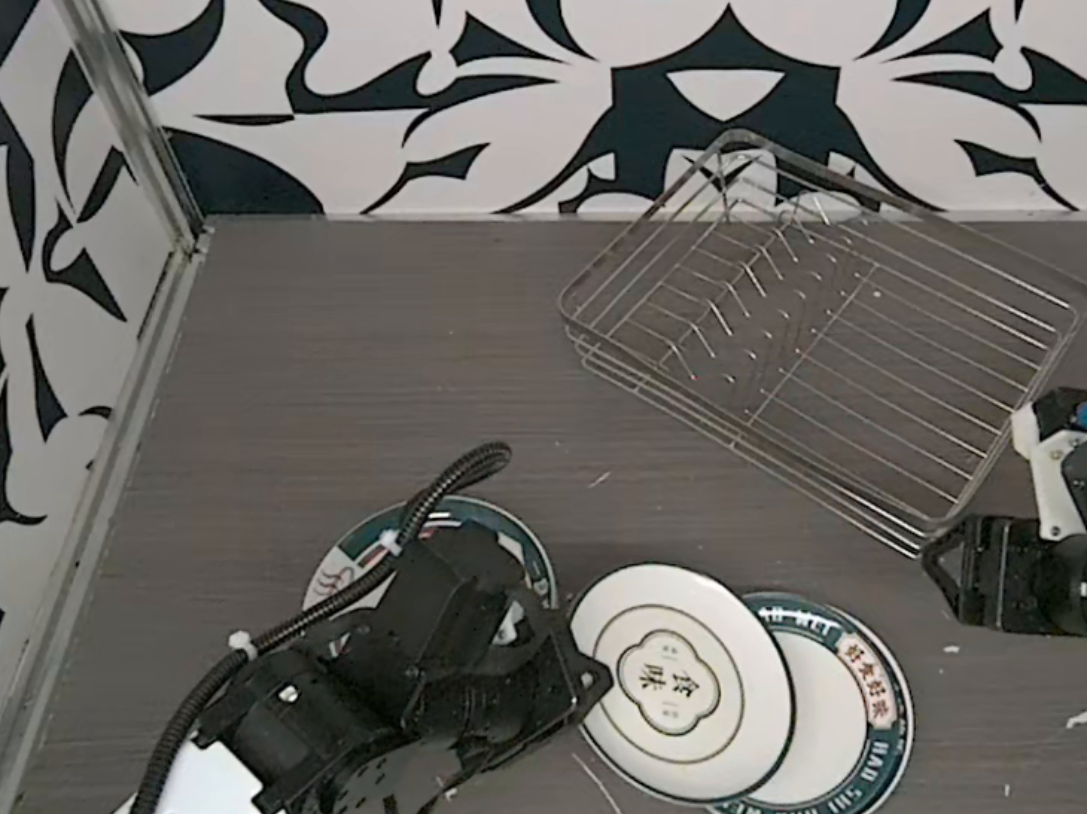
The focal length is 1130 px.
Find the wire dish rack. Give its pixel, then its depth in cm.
(873, 353), 109.6 cm
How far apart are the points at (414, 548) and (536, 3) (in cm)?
64.2
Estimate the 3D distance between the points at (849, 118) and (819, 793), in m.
0.675
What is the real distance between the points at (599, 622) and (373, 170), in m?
0.638
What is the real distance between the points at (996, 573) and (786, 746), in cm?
22.2
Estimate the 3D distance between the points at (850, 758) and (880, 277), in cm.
49.1
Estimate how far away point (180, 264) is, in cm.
126.1
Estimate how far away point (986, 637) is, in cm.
93.2
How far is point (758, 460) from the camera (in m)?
0.999
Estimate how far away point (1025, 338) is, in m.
1.106
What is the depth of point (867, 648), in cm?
87.2
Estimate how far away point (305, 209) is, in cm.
124.9
